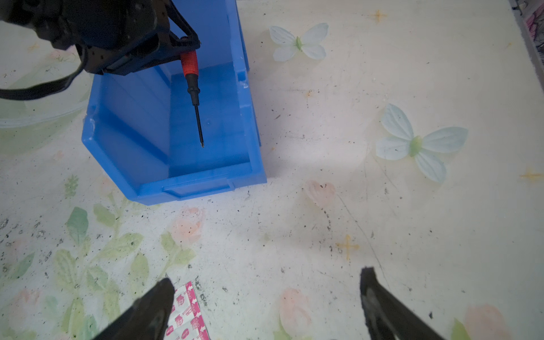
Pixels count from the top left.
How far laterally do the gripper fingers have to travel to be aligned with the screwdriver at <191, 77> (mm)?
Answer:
82 mm left
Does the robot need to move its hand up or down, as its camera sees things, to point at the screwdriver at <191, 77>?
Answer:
Up
